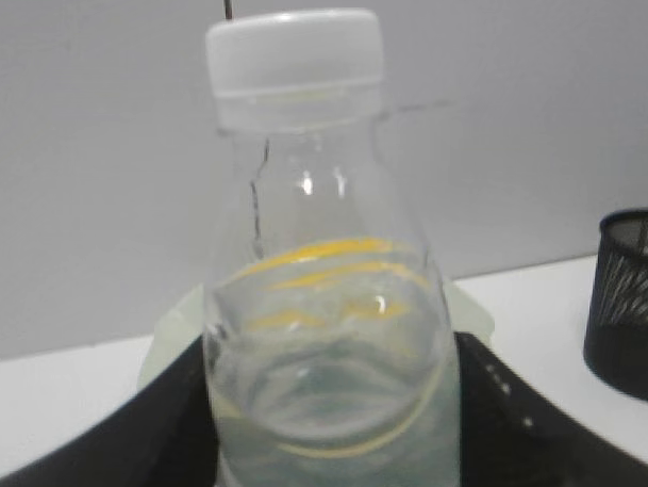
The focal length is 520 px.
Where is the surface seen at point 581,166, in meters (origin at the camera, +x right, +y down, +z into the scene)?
(0.228, -0.068, 0.465)

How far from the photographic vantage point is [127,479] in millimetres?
66

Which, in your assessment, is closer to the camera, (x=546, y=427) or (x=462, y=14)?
(x=546, y=427)

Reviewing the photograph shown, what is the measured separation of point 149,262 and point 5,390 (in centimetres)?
12.8

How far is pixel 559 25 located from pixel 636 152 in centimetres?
14.9

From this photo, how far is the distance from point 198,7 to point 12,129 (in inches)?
5.70

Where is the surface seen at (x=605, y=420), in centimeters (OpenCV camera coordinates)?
(16.8, 10.5, 31.9)

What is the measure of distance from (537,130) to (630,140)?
0.098 m

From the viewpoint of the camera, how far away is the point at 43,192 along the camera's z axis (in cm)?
36.1

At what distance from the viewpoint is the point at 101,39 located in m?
0.334

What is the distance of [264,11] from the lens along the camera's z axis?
0.351 meters

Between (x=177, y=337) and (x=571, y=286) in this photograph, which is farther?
(x=571, y=286)

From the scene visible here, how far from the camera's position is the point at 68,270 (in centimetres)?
38.5

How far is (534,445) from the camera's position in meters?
0.075

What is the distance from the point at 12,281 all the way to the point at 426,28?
0.350m

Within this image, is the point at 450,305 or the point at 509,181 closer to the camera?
the point at 450,305

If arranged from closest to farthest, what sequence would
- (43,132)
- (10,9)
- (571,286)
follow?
(10,9) → (43,132) → (571,286)

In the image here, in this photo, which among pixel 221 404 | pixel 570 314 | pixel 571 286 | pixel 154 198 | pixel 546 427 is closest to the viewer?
pixel 546 427

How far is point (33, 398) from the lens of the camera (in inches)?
14.26

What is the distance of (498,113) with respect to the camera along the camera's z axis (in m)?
0.424

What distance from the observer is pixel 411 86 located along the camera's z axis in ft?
1.298

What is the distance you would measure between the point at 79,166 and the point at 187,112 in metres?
0.082

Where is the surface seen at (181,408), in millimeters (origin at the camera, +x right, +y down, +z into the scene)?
(-23, 26, 85)
